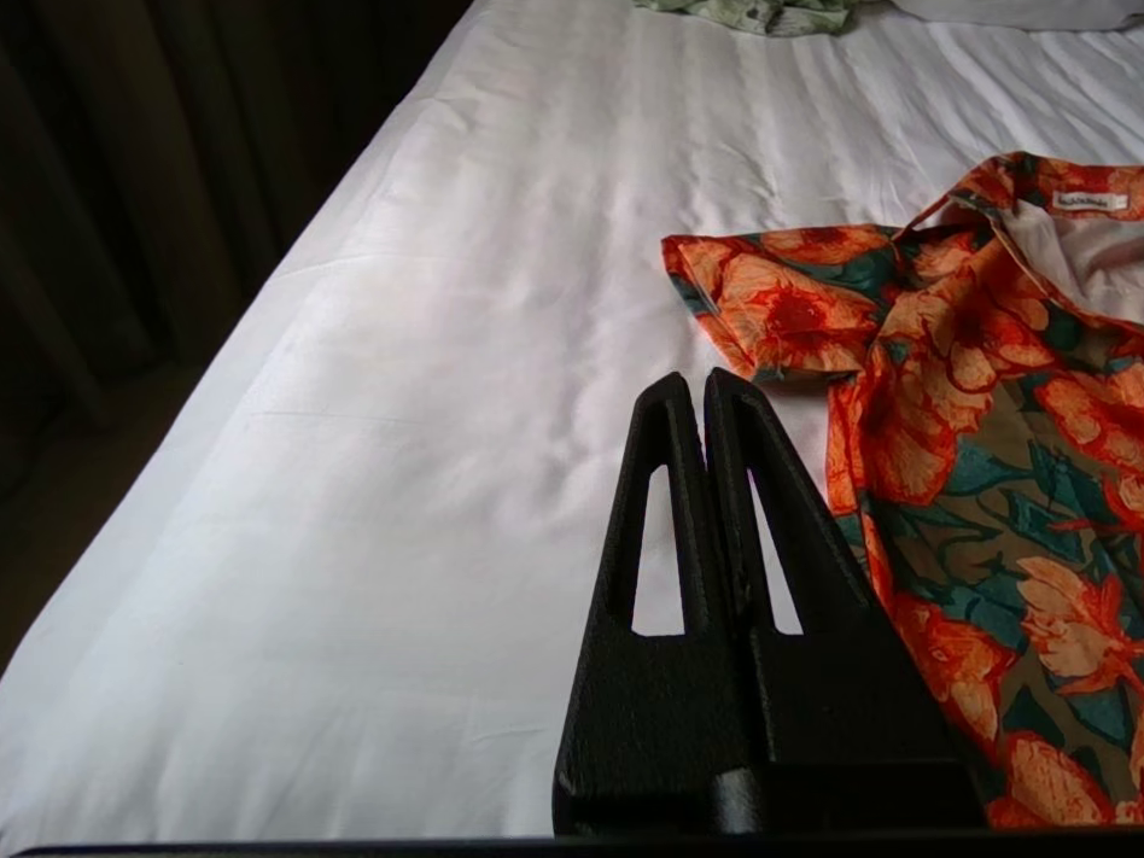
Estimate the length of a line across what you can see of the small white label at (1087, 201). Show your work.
Actual size ≈ 5.9 cm
Edge pixels: (1056, 201), (1128, 201)
Apparent size = 1128 - 1056 = 72 px
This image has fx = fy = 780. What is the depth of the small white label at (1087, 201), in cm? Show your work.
Distance = focal length · actual size / apparent size = 780 · 5.9 / 72 = 63.9 cm
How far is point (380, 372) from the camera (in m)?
0.399
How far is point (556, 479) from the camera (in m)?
0.365
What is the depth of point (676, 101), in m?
0.794
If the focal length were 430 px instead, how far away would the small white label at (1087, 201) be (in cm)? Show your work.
Distance = focal length · actual size / apparent size = 430 · 5.9 / 72 = 35.2 cm
